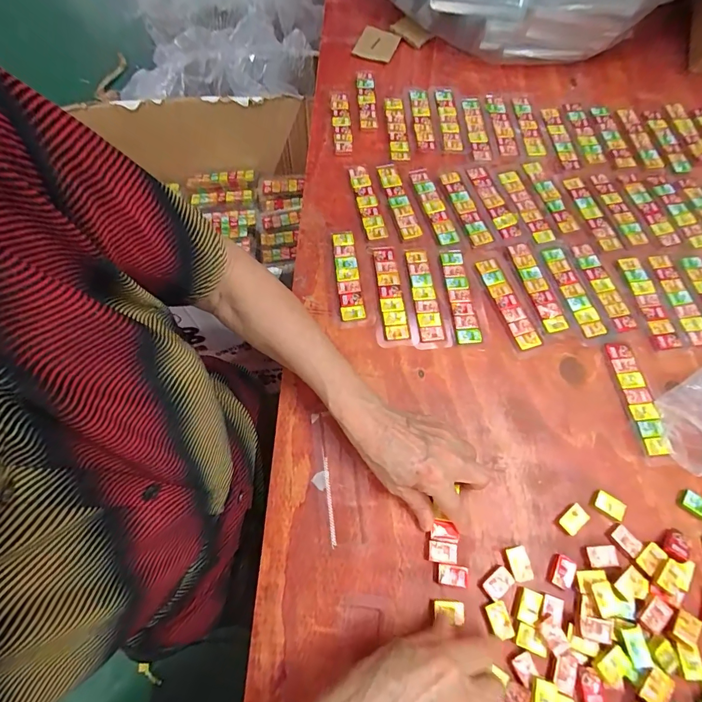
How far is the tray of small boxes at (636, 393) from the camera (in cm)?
40.1
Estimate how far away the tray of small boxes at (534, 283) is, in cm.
45.1
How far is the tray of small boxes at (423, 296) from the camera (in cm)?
44.4
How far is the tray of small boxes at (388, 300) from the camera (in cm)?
44.5
